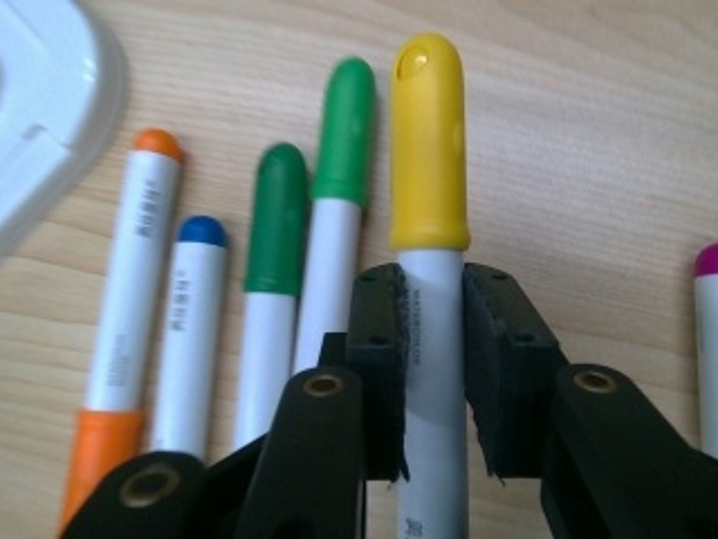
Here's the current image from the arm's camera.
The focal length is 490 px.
> How far is the orange marker near (126, 293) located from the yellow cap near (429, 144)? Measure in m.
Around 0.105 m.
> The yellow cap near (429, 144) is how far from the camera? Measure in m.
Somewhere near 0.102 m.
> Tell me the distance from the viewpoint to the spot at pixel (371, 209). Measure in m.
Roughly 0.157 m.
> From this vantage point, how far off is the orange marker near (126, 293)? Measure in m.
The camera is 0.153 m from the orange marker near (126, 293).
> Need the farther of the spot at pixel (642, 120) and the spot at pixel (562, 369) from the camera.
That would be the spot at pixel (642, 120).
> i need the depth for the spot at pixel (452, 481)
Measure in m.
It's roughly 0.089 m from the lens.
> Which is closer to the camera if you compare the spot at pixel (122, 306) and the spot at pixel (452, 403)?
the spot at pixel (452, 403)
> The spot at pixel (135, 382) — depth? Measure in m.
Roughly 0.152 m.
